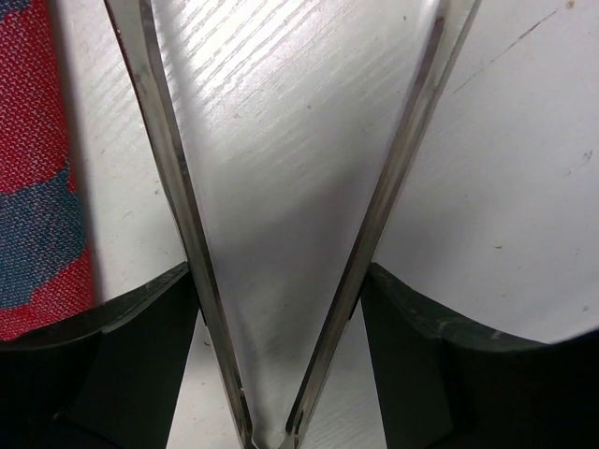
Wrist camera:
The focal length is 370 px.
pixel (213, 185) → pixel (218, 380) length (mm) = 95
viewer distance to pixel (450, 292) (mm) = 156
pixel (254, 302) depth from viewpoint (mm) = 157
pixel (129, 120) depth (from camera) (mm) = 128
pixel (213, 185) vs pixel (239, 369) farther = pixel (239, 369)
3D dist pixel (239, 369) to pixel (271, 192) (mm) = 87
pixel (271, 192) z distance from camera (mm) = 139
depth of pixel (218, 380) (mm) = 173
